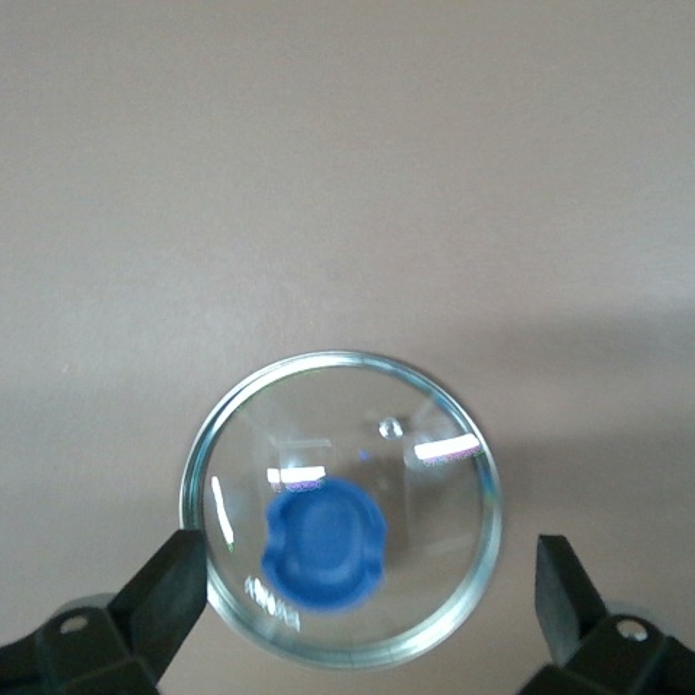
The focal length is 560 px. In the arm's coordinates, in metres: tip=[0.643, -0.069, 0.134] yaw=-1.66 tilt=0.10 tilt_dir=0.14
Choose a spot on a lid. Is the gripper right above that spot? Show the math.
Lid: at (339, 488)
Where the gripper would land: (394, 473)
Error right in the picture ≈ -0.022 m
Error up in the picture ≈ 0.005 m (measured parallel to the ground, though from here the point appears below the landing spot)
Picture right, in the arm's axes = (cos(yaw), sin(yaw)) = (cos(-1.66), sin(-1.66)) = (-0.089, -0.996)
Picture up, in the arm's axes = (-sin(yaw), cos(yaw)) = (0.996, -0.089)
Move = error right × picture right + error up × picture up = -0.022 × (-0.089, -0.996) + 0.005 × (0.996, -0.089) = (0.007, 0.021) m
New position = tip + move = (0.643, -0.069) + (0.007, 0.021) = (0.650, -0.048) m
Length of the move = √(0.007² + 0.021²) = 0.022 m
Lined up (within 0.02 m)? 0.022 ≥ 0.02, so no
